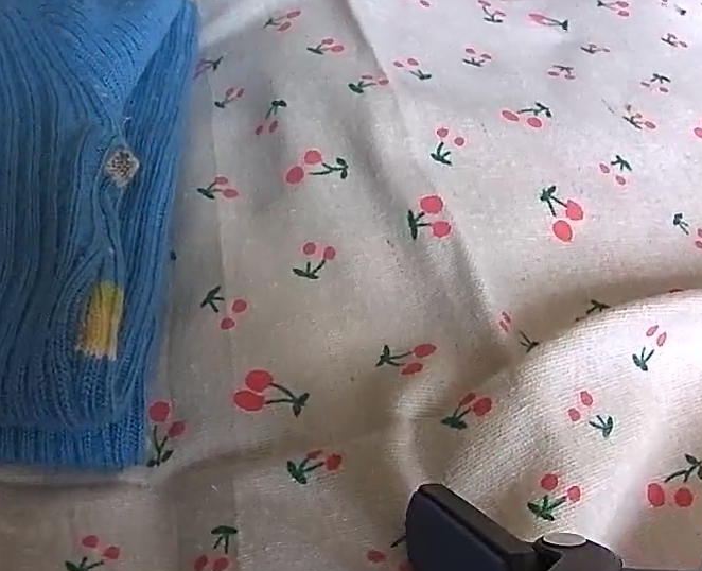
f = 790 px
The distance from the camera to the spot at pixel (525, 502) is 16.1 centimeters.
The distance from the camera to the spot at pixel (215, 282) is 21.7 centimeters.
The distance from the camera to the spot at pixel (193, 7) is 29.0 centimeters.
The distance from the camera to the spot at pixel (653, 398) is 19.4 centimeters.
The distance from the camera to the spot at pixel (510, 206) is 22.9 centimeters.
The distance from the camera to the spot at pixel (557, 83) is 27.6 centimeters.
